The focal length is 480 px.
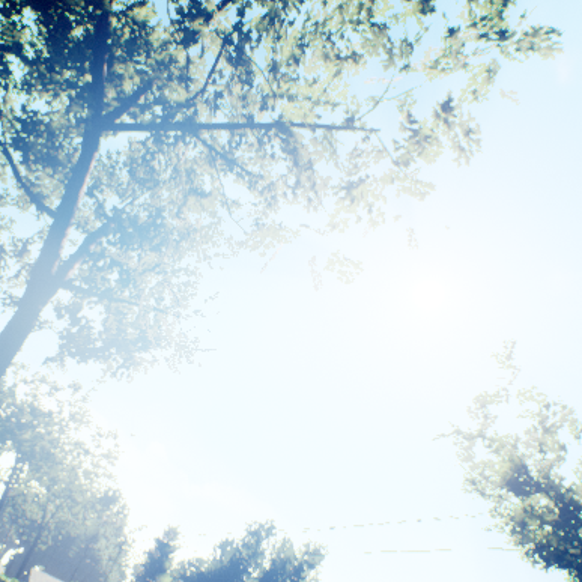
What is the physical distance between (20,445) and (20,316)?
42082 millimetres

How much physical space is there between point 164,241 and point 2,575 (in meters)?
64.9

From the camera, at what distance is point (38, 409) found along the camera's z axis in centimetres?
4446

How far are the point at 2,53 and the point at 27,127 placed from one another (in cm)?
320

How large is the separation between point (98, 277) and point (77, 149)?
599cm

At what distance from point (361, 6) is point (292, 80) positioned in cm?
240

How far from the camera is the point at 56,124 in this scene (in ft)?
51.2

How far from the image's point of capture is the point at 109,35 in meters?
12.6

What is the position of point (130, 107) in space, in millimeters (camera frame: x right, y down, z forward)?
(-4236, -4600, 12713)

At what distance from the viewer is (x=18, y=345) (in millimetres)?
10010

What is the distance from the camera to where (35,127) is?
15.2 meters

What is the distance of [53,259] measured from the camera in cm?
1094

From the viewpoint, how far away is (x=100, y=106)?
40.3 feet

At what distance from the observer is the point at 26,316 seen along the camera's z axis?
10.3 metres

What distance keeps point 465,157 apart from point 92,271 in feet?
38.1

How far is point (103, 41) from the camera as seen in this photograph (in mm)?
12378

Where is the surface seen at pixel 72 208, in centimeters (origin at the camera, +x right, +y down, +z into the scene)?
(-534, -193, 1148)

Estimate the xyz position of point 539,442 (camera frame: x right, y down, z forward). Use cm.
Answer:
(1037, 664, 2104)
